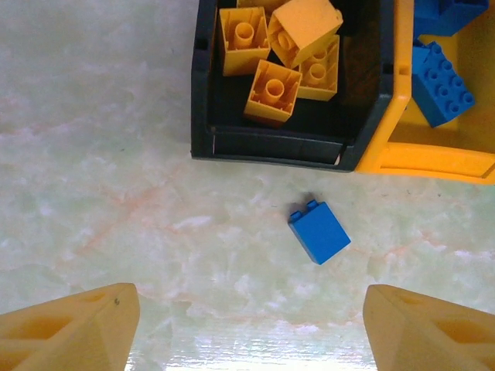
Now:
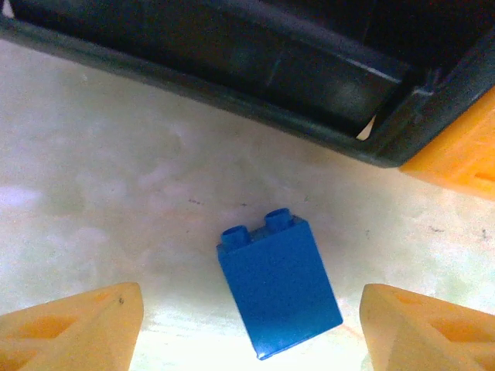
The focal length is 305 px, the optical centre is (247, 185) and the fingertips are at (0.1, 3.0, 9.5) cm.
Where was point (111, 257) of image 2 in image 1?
[245, 238]
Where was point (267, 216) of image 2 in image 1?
[307, 204]
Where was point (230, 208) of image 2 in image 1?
[289, 205]
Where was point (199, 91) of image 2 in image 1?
[271, 162]
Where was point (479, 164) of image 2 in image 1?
[380, 162]
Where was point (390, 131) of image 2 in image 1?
[344, 160]
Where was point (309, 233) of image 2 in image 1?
[327, 207]
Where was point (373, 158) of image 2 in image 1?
[343, 170]
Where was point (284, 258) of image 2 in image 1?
[319, 219]
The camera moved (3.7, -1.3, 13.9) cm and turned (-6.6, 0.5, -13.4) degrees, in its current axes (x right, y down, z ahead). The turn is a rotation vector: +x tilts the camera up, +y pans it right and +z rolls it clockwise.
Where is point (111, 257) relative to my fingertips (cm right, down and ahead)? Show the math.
In image 1: (245, 238)
Lens distortion: small
With the camera's turn undone = (245, 238) rotated by (6.6, -0.5, 13.4) degrees = (234, 201)
Disparity in x = 234 − 111 = 123 px
Pixels from centre = 234 − 247 = -13 px
Depth = (focal length × move right − pixels from centre × move ahead) ÷ disparity = (305 × 3.7 − (-13) × 13.9) ÷ 123 = (1128.5 − (-180.7)) ÷ 123 = 1309.2 ÷ 123 = 10.6 cm
Right of the camera = (x − centre x) × depth ÷ focal length = (111 − 247) × 10.6 ÷ 305 = -4.7 cm
Down from the camera = (y − centre y) × depth ÷ focal length = (257 − 185) × 10.6 ÷ 305 = 2.5 cm
Offset = (right, down, depth) − fingertips = (-4.7, 2.5, 10.6) − (0.1, 3.0, 9.5) = (-4.8, -0.5, 1.1) cm
Is that point where the fingertips would close? maybe
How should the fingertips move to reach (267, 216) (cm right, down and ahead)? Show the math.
In image 1: (307, 204)
Lens distortion: small
With the camera's turn undone = (307, 204) rotated by (6.6, -0.5, 13.4) degrees = (302, 182)
Disparity in x = 302 − 267 = 35 px
Pixels from centre = 302 − 247 = 55 px
Depth = (focal length × move right − pixels from centre × move ahead) ÷ disparity = (305 × 3.7 − 55 × 13.9) ÷ 35 = (1128.5 − 764.5) ÷ 35 = 364 ÷ 35 = 10.4 cm
Right of the camera = (x − centre x) × depth ÷ focal length = (267 − 247) × 10.4 ÷ 305 = 0.7 cm
Down from the camera = (y − centre y) × depth ÷ focal length = (216 − 185) × 10.4 ÷ 305 = 1.1 cm
Offset = (right, down, depth) − fingertips = (0.7, 1.1, 10.4) − (0.1, 3.0, 9.5) = (0.6, -1.9, 0.9) cm
Is that point where the fingertips would close? no
